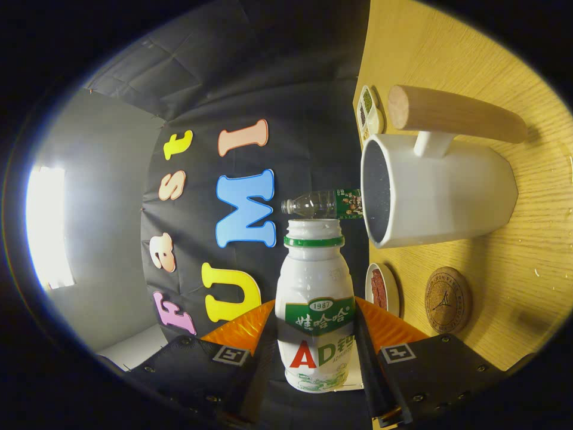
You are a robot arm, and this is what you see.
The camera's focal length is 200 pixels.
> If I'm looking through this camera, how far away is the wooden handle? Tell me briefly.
3.9 cm, roughly.
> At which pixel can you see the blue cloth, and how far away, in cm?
There isn't a blue cloth in this view.
